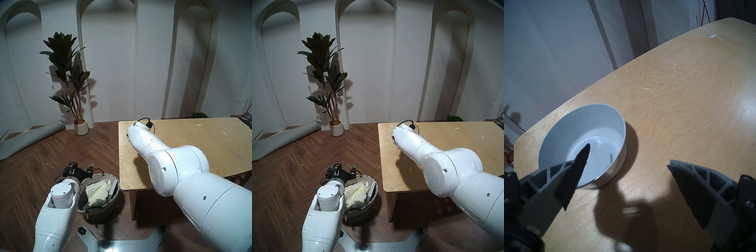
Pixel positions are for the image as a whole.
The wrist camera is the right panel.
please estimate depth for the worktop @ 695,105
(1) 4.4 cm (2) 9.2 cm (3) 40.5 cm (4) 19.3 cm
(4)
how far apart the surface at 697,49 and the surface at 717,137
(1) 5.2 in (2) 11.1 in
(2)
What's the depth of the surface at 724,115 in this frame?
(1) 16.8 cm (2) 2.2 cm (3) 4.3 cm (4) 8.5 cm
(1)
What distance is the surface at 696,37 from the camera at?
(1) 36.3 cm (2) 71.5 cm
(1)
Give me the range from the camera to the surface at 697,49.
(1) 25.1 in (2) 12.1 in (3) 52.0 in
(2)
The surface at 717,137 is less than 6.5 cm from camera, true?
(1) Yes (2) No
(2)
